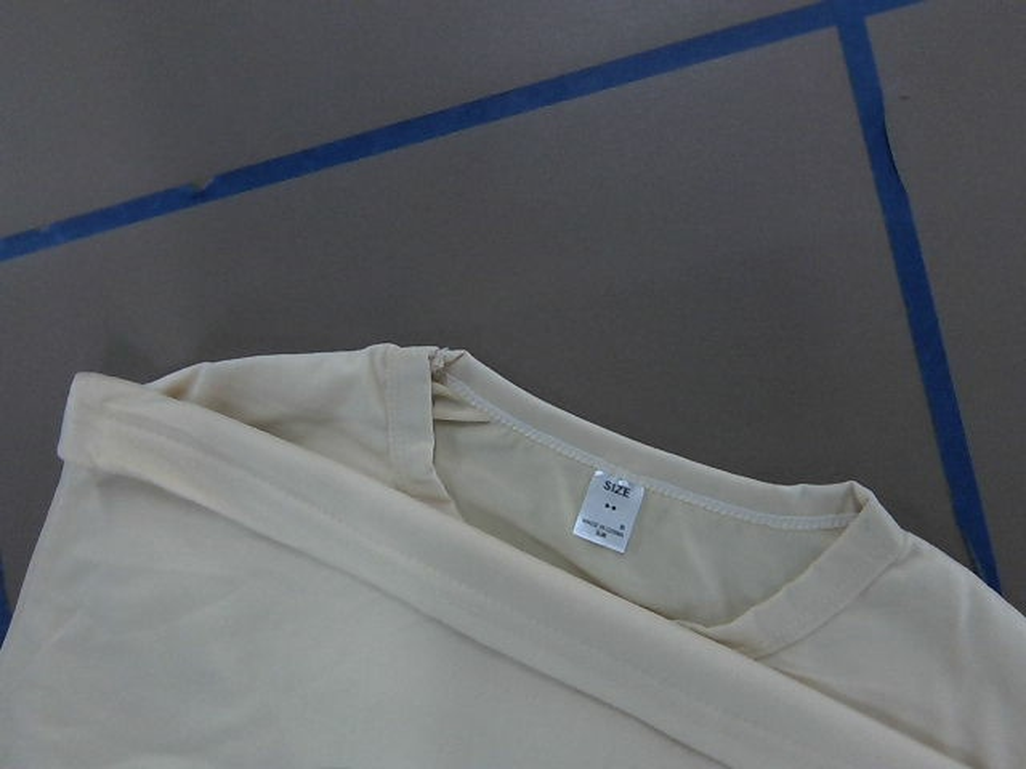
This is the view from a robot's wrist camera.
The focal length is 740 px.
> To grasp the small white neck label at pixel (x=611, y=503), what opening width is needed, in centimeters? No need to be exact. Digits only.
2
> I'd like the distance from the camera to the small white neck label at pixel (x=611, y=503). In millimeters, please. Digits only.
282
